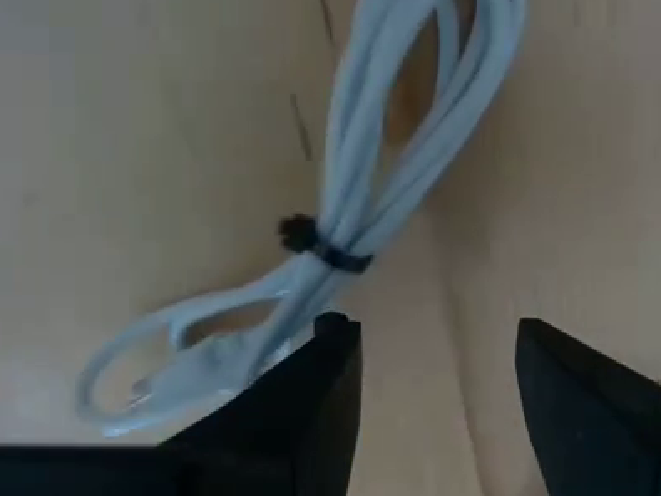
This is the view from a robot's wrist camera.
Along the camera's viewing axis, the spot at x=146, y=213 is 12.5 centimeters out.
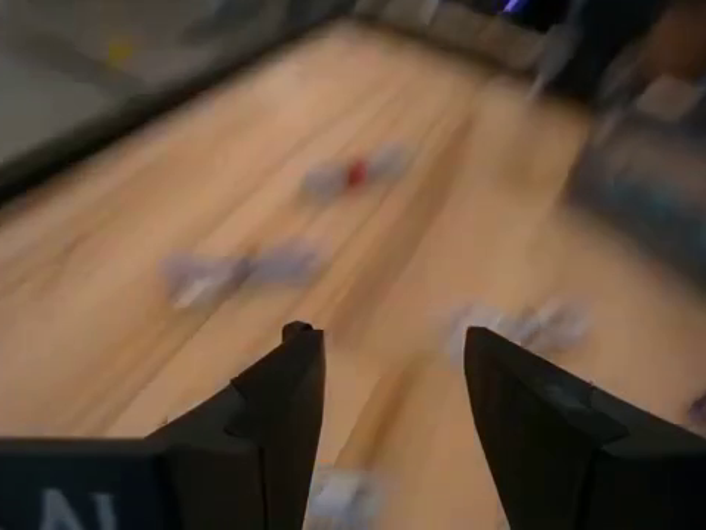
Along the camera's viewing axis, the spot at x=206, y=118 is 48.4 centimeters out.
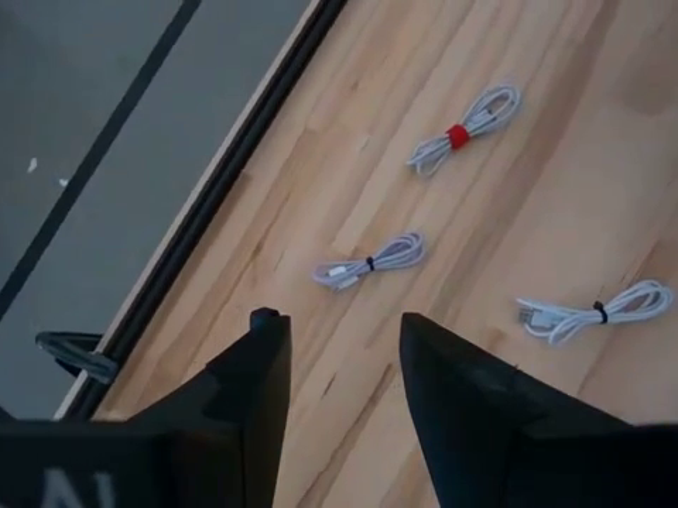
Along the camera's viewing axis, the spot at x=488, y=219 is 44.8 centimeters out.
